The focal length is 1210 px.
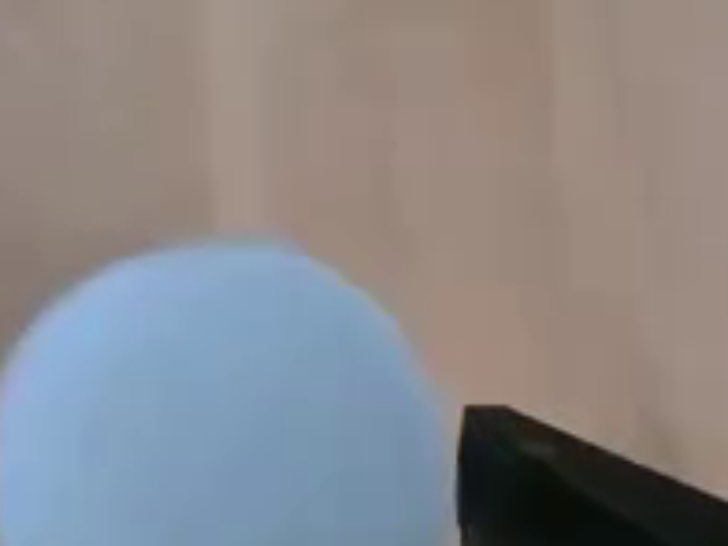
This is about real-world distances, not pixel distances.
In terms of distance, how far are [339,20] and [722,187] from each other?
52mm

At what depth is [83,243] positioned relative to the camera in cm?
15.7

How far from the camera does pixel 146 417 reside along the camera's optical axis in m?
0.088

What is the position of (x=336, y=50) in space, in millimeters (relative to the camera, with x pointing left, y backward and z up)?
(4, -161, 29)

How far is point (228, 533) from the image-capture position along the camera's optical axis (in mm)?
88

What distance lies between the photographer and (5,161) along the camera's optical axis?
15.6 centimetres

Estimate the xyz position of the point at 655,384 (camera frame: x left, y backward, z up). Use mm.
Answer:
(-35, -163, -14)

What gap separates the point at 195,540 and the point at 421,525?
0.053 ft

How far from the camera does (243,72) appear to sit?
0.160 metres

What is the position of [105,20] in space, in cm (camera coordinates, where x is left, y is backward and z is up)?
(3.5, -15.9, 3.4)

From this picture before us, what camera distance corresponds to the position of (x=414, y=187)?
0.529ft

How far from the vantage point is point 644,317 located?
0.534 ft

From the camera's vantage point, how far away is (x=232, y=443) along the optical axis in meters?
0.089

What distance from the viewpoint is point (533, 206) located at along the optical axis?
0.162m

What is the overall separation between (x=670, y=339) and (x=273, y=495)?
0.283 ft
